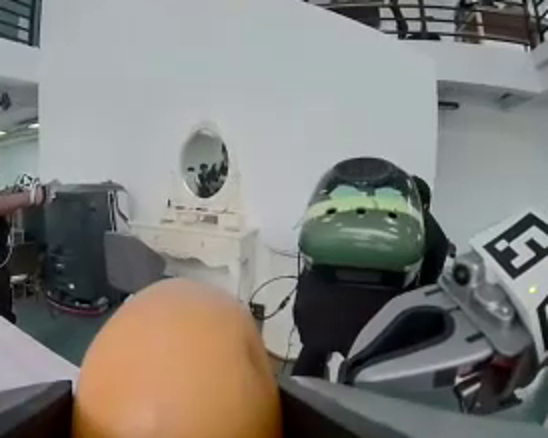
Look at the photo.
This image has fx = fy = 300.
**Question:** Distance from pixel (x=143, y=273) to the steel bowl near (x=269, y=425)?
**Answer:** not in the image

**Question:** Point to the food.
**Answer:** (x=179, y=427)

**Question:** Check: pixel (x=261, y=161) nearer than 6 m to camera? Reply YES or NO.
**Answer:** YES

